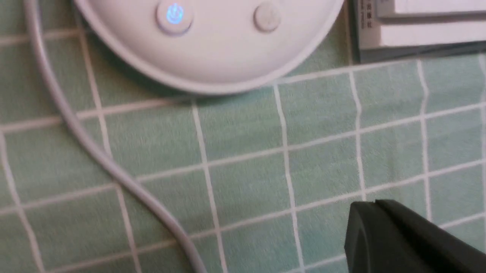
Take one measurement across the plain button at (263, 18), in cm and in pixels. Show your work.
Physical size ≈ 1.3 cm
Endpoints: (254, 22), (278, 12)
Size in pixels = √((278 - 254)² + (22 - 12)²) = 26 px
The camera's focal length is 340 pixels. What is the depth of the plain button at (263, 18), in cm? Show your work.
Distance from the camera = focal length · physical size / size in pixels = 340 · 1.3 / 26 = 17.0 cm
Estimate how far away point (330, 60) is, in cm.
21.1
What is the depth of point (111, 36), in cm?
15.0
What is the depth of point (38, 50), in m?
0.17
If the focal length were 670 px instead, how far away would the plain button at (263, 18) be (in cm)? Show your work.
Distance from the camera = focal length · physical size / size in pixels = 670 · 1.3 / 26 = 33.5 cm
